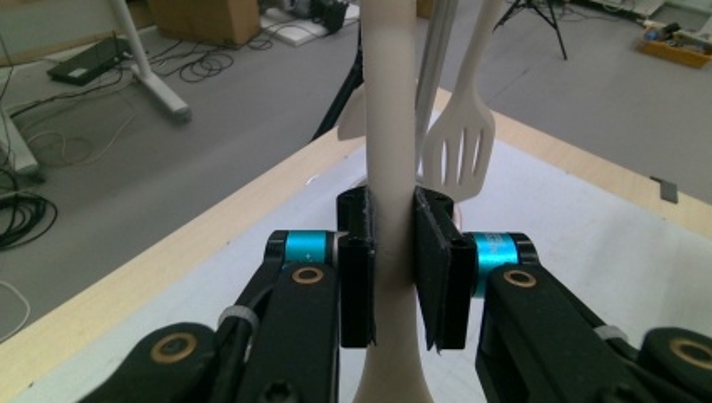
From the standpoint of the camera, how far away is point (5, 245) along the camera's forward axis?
1120 millimetres

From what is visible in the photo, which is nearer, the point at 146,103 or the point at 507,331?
the point at 507,331

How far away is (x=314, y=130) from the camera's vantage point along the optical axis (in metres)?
1.597

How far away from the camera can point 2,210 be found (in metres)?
1.208

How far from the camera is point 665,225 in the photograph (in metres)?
0.467

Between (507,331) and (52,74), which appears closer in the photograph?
(507,331)

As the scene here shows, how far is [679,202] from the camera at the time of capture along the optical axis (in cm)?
51.9

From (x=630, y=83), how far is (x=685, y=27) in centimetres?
87.8

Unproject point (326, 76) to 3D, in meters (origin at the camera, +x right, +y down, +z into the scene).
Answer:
(-0.156, -0.653, 1.908)

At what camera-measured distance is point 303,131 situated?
1.588 m

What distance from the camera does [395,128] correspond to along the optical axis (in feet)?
0.291

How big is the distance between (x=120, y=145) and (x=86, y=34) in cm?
47.7

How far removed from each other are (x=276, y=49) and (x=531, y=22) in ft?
6.030

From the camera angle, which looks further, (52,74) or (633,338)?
(52,74)

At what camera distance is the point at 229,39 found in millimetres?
2025

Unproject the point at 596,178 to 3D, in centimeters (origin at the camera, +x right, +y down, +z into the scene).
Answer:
(35.9, -3.3, 54.0)

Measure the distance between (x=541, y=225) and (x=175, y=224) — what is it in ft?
3.703
